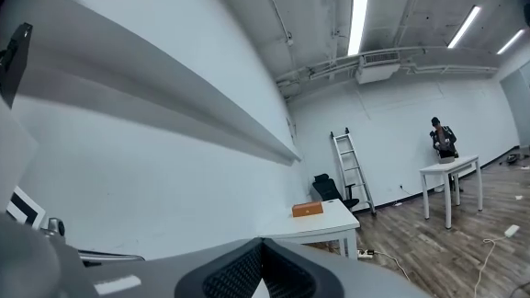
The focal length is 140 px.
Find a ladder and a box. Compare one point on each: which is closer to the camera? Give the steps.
Ladder: pixel (339, 141), depth ≈ 303.3 cm
Box: pixel (310, 208), depth ≈ 108.1 cm
Compare the depths: 108.1 < 303.3
Closer: box
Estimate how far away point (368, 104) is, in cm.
279.5
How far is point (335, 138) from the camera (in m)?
2.962
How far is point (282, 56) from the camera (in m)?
2.086
